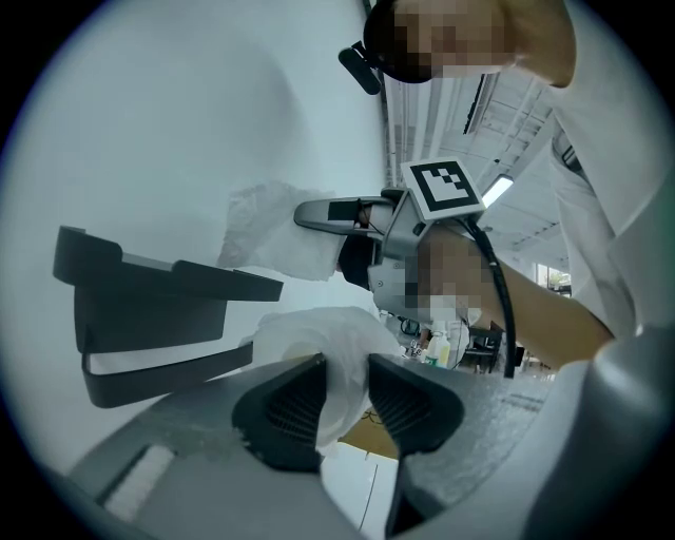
Q: Work out how far the spot at pixel (333, 228) is from the camera's viewpoint.
A: Around 15.6 cm.
Q: i need the depth for the spot at pixel (325, 132)
A: Approximately 32.4 cm.
Q: What is the distance between the spot at pixel (228, 333) and the spot at pixel (223, 255), measured point to point?
A: Somewhere around 11.7 cm.
Q: I'd like to know which is nearer the camera: the spot at pixel (228, 333) or the spot at pixel (445, 259).
A: The spot at pixel (445, 259), it seems.
Q: Tell which is farther away: the spot at pixel (223, 255) or the spot at pixel (456, 270).
A: The more distant is the spot at pixel (223, 255).
